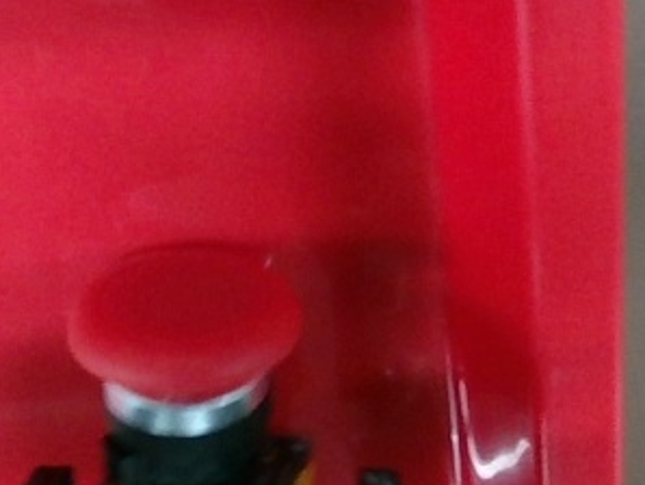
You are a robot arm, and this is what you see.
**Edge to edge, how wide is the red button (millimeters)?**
Approx. 43 millimeters.

